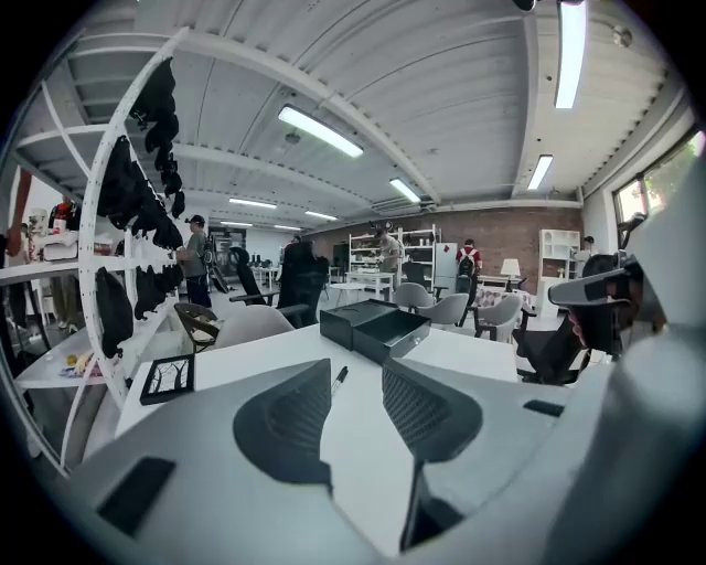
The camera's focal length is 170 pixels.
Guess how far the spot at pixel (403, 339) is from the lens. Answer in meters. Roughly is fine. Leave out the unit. 0.4
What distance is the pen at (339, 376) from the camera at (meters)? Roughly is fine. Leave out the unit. 0.3
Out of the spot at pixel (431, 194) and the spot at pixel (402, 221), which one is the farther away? spot at pixel (402, 221)
